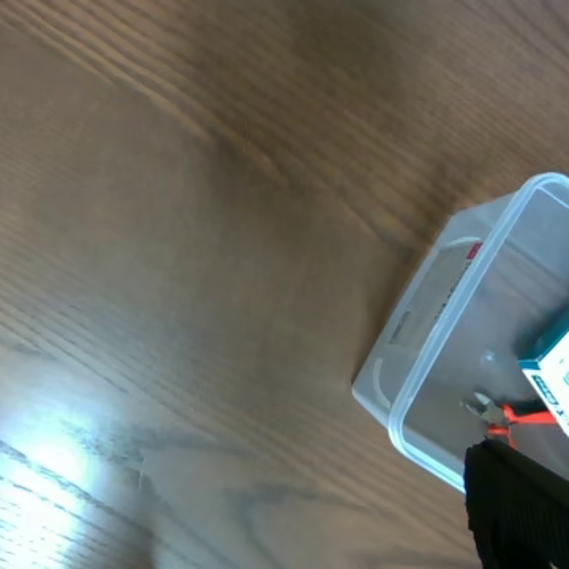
forward distance from the jaw tips along the gripper's pointing direction to the container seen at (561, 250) (metres) = 0.30
left/right shift for the container (metres; positive means right) = 0.25
TCP to the pliers seen at (512, 413) along tool axis (metres) = 0.24
the pliers seen at (512, 413) sideways distance from gripper (metres; positive means right) = 0.21
